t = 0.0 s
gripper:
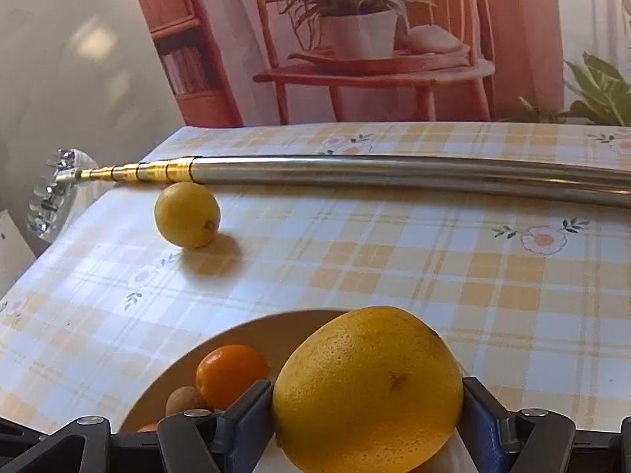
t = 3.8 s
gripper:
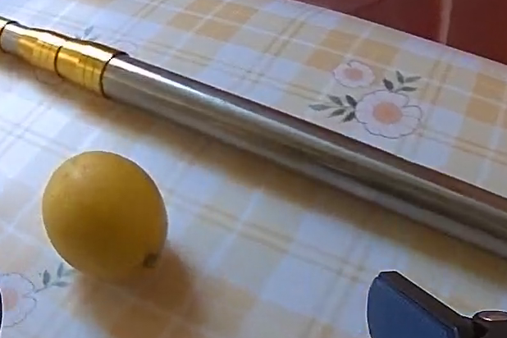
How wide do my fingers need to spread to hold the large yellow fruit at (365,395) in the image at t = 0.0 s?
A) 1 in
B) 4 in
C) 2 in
C
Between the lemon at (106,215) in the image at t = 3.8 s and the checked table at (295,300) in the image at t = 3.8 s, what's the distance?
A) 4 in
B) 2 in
A
